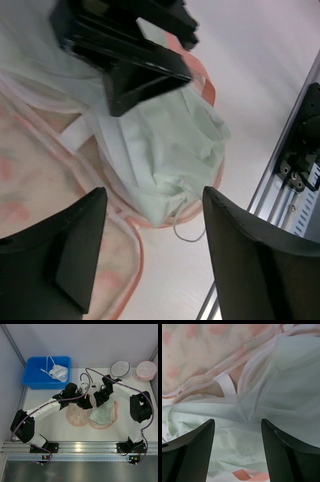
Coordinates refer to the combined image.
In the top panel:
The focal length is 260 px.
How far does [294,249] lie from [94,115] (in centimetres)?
23.0

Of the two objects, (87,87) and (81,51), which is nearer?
(81,51)

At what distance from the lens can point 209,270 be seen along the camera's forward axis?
34.4 cm

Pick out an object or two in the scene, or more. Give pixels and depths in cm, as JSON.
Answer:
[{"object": "bra", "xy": [165, 156], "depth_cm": 27.0}]

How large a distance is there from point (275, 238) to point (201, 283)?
0.965ft

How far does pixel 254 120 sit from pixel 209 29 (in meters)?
0.15

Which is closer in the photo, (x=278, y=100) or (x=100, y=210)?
(x=100, y=210)

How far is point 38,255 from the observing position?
0.06 meters

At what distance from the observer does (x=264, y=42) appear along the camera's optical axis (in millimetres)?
429

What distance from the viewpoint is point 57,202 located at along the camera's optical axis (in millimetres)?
256

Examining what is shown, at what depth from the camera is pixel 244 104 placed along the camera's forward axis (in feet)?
1.30

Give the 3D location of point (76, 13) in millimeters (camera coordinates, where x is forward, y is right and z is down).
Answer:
(112, -37, -64)

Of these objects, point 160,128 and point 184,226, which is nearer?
point 160,128

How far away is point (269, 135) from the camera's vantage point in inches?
16.61

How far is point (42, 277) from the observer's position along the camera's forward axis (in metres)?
0.07

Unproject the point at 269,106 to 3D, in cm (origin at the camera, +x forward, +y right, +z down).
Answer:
(42.6, 17.8, -8.7)

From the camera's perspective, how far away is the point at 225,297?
0.331ft

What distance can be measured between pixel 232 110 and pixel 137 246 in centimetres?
23.3
